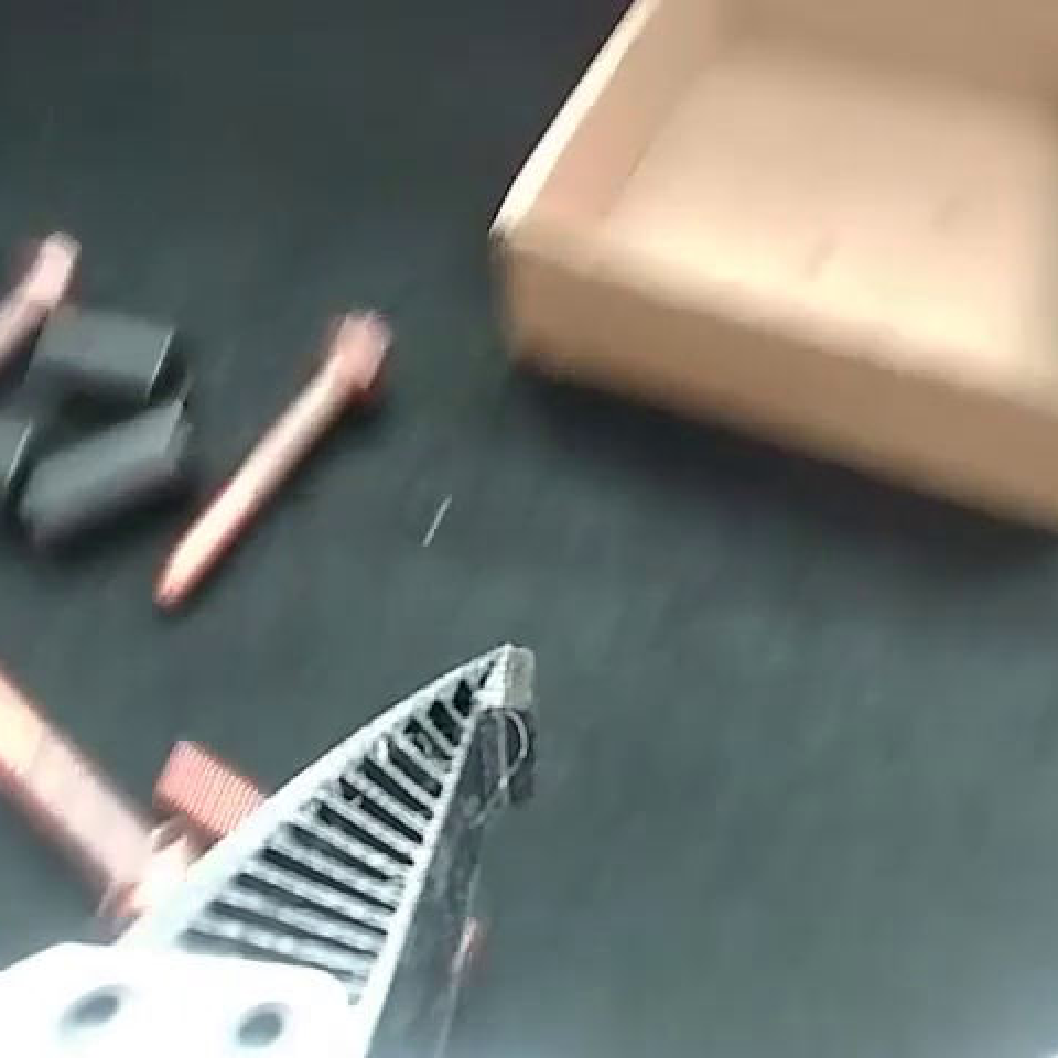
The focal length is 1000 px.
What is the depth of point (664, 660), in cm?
22.9
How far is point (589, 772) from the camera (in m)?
0.215
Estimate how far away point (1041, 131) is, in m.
0.325
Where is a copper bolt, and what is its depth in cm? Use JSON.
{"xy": [351, 362], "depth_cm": 26.3}
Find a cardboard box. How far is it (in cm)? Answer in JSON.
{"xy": [891, 236], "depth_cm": 30.3}
